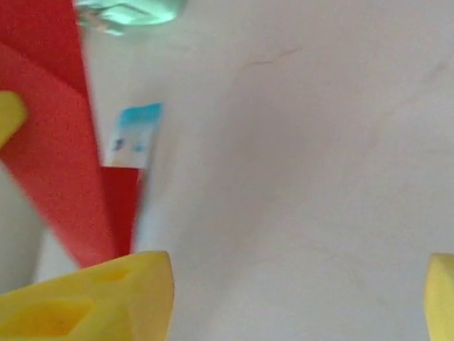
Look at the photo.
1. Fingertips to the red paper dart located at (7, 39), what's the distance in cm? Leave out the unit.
20.1
